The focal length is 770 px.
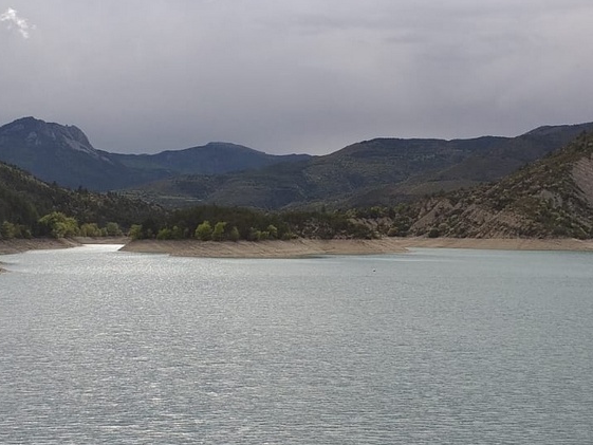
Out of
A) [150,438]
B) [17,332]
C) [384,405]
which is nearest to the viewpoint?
[150,438]

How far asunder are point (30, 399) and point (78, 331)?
57.5ft

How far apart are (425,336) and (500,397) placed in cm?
1496

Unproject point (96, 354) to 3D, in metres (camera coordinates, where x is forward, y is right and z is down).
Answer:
(33.31, -8.71, 5.76)

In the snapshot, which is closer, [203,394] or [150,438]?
[150,438]

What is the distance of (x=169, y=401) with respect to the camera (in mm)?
23915

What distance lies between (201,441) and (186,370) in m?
10.2

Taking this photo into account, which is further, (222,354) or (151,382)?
(222,354)

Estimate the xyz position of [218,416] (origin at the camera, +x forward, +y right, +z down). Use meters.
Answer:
(22.03, -2.25, 5.59)

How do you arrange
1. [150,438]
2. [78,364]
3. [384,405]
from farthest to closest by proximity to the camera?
[78,364] > [384,405] > [150,438]

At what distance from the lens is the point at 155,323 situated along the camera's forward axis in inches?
1765

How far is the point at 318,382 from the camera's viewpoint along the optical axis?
27415mm

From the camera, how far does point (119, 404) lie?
23.4 meters

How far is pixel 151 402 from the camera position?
77.9ft

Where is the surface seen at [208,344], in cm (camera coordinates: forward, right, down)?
(3679, -421, 583)

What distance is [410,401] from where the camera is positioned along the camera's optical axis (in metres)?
24.2

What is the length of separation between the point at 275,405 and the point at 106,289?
50.6 m

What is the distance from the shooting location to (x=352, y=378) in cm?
2811

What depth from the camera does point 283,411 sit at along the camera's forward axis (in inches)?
895

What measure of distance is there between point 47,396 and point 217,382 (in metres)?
5.93

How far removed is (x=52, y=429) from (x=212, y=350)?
14.9m

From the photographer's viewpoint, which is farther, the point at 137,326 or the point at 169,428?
the point at 137,326

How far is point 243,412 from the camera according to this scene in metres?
22.6
